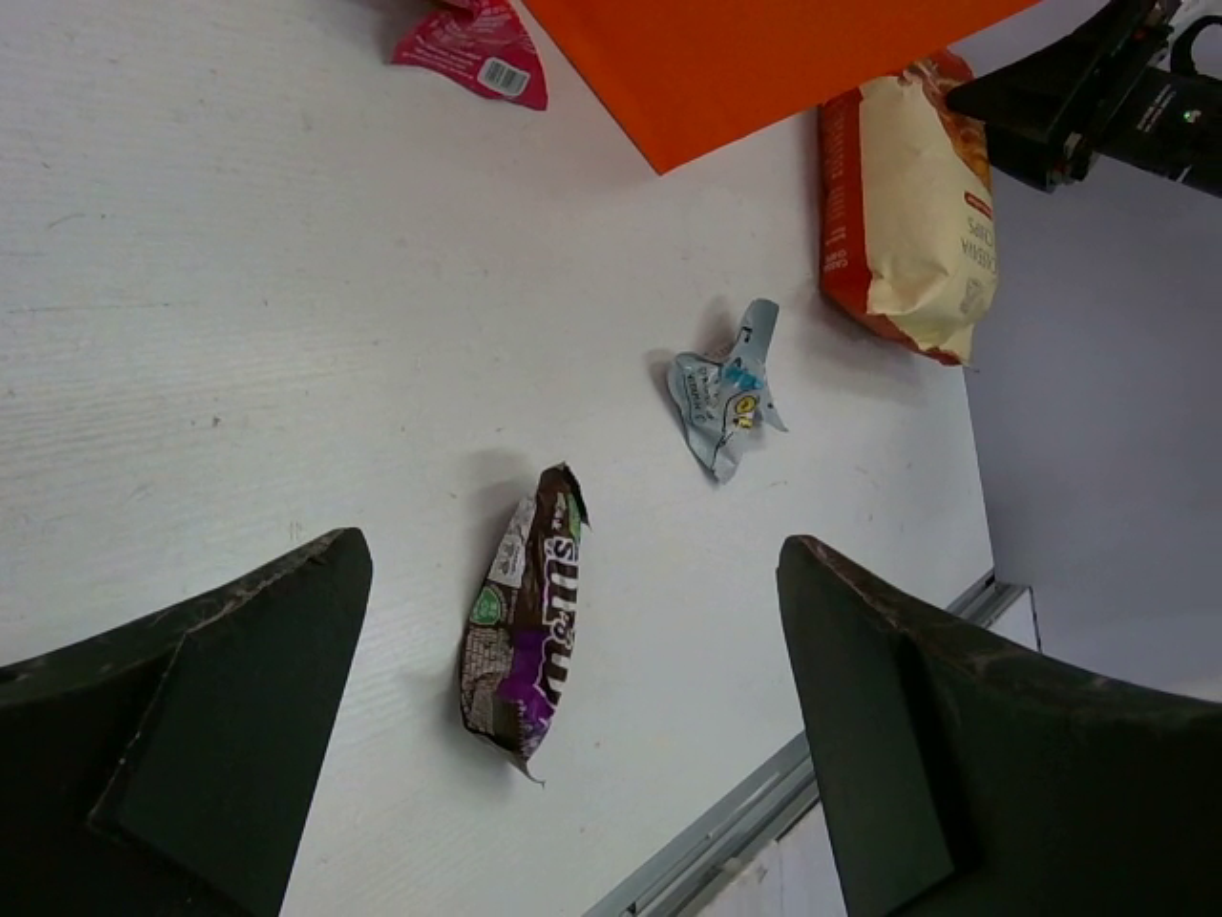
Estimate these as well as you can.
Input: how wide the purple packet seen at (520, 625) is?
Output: approx. 4 cm
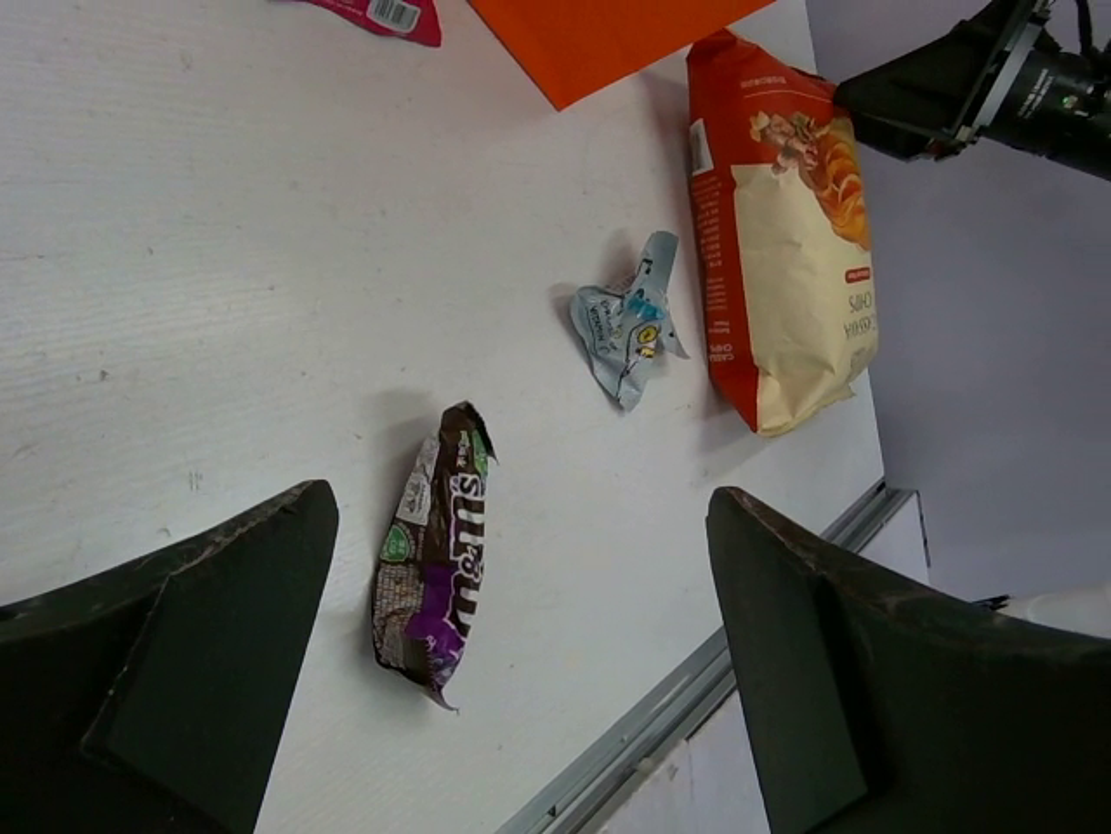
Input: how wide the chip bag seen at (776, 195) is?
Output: approx. 12 cm
